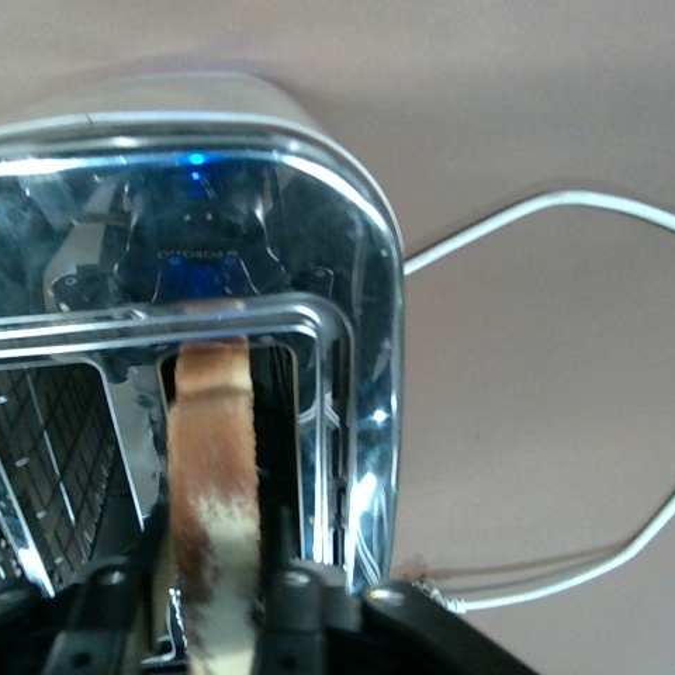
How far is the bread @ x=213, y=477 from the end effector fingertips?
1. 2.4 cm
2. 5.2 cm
2.
